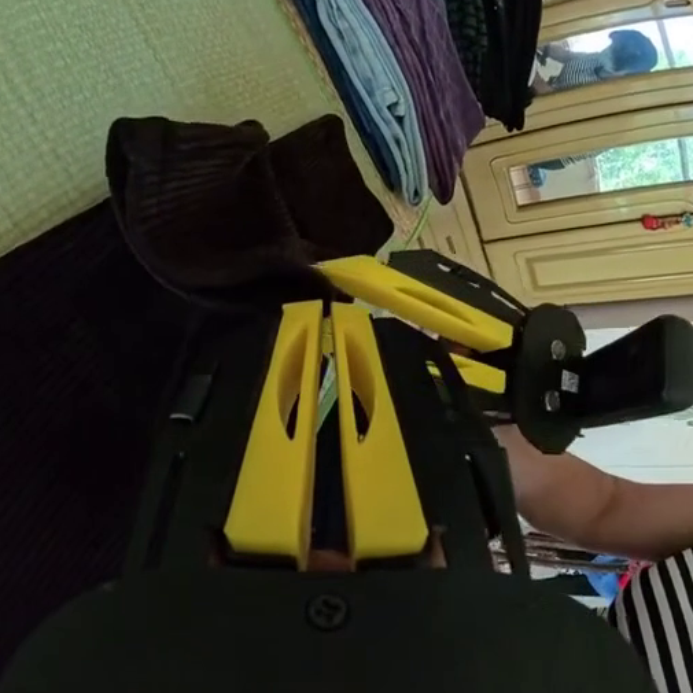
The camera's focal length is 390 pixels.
So how far is pixel 577,214 from pixel 437,103? Answer in inches. Answer in JSON. -> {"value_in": 45.1}
what is distance of pixel 227,445 to the camera
Answer in inches. Answer in JSON. -> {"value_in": 3.1}
what is distance between pixel 401,660 and pixel 227,445
Answer in inches. Answer in JSON. -> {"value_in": 2.1}
In this picture, how far from the camera is pixel 577,214? Answer in inches. Answer in JSON. -> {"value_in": 51.9}
Which of pixel 649,258 and pixel 618,28 is the camera farther from? Answer in JSON. -> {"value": "pixel 649,258"}
